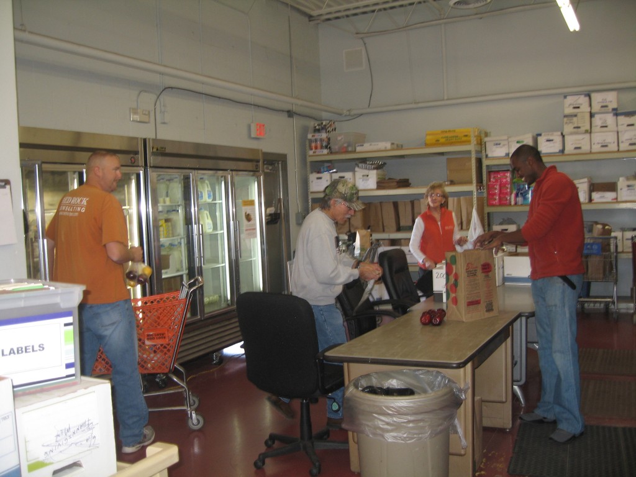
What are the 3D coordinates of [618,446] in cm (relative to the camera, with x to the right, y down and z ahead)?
(176, 122, 360)

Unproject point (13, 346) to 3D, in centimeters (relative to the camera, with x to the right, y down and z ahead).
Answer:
(-69, 25, 140)

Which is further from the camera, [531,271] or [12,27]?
[531,271]

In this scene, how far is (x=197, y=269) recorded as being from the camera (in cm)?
589

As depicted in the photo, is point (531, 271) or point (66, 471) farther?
point (531, 271)

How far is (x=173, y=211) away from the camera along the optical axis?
5871 millimetres

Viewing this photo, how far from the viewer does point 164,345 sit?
4.20 meters

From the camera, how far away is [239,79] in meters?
7.09

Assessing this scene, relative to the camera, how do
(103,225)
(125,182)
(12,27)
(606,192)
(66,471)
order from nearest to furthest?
(66,471)
(12,27)
(103,225)
(125,182)
(606,192)

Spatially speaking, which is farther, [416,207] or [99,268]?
[416,207]

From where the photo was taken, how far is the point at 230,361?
605 centimetres

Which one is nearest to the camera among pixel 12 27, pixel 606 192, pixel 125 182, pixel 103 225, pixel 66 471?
pixel 66 471

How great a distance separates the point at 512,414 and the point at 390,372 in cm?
166

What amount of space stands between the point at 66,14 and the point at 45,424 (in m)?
4.34

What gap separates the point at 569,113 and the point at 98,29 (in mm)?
5311

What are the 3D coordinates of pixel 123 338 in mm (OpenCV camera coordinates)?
(-1166, 597, 3688)

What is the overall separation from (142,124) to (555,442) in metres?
4.18

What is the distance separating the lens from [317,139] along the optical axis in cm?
826

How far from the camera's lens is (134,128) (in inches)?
214

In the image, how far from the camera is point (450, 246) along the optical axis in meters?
5.86

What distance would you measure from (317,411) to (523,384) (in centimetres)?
165

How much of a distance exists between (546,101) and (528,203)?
1460 mm

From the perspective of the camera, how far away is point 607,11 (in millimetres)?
7645
